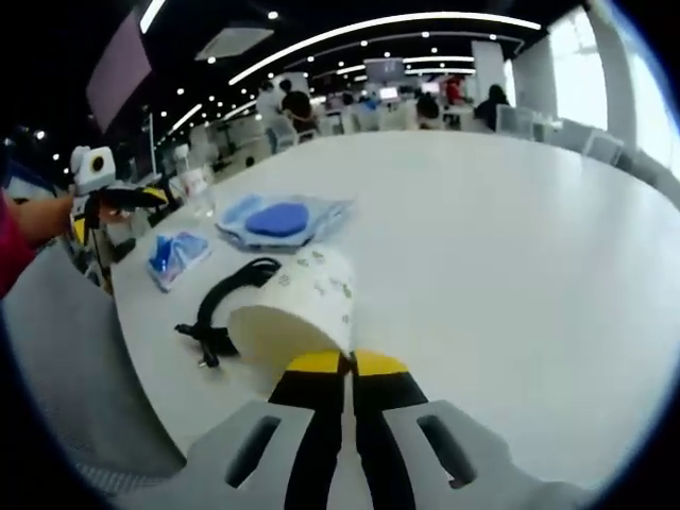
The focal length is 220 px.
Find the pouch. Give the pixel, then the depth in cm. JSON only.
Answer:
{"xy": [278, 220], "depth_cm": 31.2}

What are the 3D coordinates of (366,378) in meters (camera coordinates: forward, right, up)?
(0.083, 0.009, -0.053)

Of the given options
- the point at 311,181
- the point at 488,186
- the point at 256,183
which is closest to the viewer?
the point at 488,186

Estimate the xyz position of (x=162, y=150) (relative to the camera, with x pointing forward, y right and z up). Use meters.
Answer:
(3.530, -4.195, 2.316)

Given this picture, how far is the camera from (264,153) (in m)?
4.56

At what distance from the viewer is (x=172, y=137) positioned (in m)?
3.65

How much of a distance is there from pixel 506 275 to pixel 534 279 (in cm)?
3.1

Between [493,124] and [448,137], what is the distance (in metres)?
1.96

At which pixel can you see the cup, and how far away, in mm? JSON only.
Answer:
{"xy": [299, 309], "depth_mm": 98}

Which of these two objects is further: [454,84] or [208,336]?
[454,84]

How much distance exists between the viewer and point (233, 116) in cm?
434.5

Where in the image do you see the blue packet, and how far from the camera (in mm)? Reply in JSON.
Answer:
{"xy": [176, 255], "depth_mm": 256}

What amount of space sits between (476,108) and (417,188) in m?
2.76

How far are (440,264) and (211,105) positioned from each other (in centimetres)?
620.7

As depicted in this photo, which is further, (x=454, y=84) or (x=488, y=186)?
(x=454, y=84)

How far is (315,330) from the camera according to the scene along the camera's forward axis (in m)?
0.10

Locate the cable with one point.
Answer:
(209,303)

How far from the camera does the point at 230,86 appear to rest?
3.90m

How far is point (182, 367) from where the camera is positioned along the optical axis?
14.2cm

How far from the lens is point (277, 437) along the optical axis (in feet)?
0.15

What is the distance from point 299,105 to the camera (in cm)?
281.9
